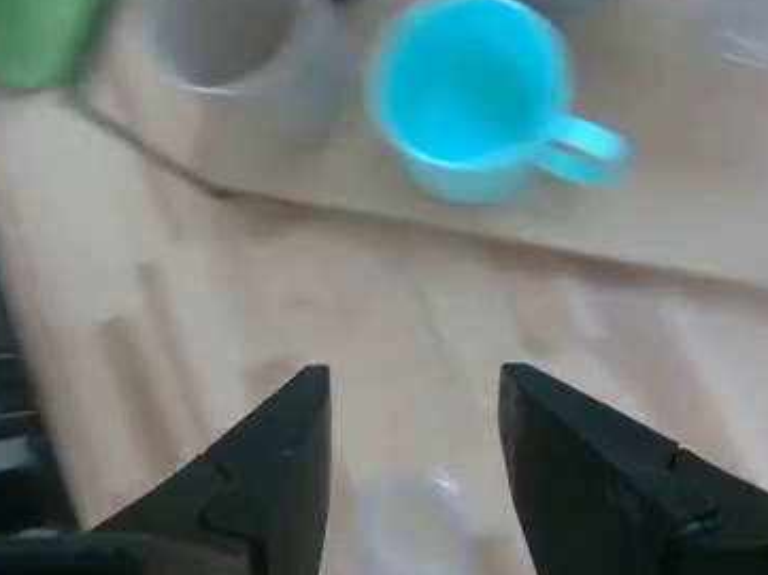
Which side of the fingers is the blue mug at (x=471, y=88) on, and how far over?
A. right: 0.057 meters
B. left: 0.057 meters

A

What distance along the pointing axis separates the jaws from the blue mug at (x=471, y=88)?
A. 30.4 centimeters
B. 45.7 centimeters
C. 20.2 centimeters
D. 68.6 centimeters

A

